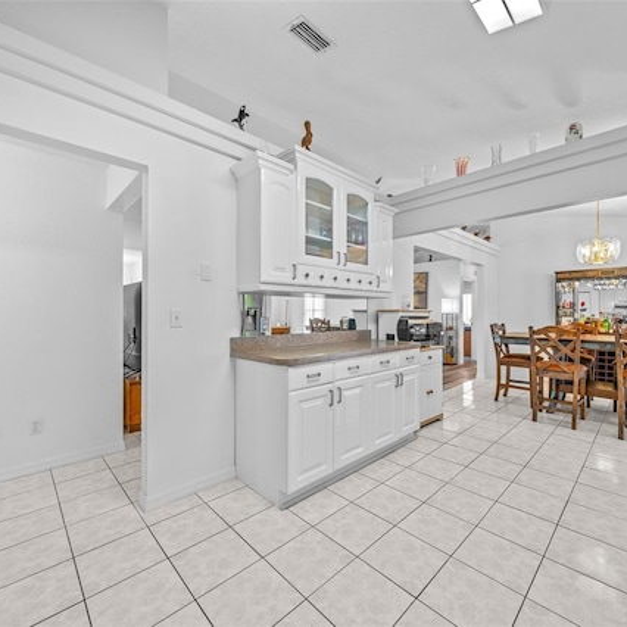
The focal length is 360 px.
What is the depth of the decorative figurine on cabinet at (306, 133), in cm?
287.9
